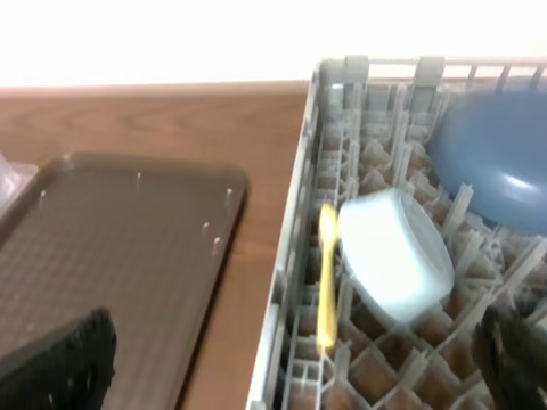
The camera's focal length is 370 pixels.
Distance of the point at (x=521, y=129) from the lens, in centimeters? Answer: 34.6
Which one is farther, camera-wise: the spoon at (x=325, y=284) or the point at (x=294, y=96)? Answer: point at (x=294, y=96)
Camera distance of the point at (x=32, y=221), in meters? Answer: 0.487
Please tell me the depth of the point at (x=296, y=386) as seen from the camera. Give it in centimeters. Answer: 32.1
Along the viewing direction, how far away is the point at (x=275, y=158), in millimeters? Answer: 517
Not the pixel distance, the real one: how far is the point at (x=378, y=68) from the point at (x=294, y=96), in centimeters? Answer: 15.9
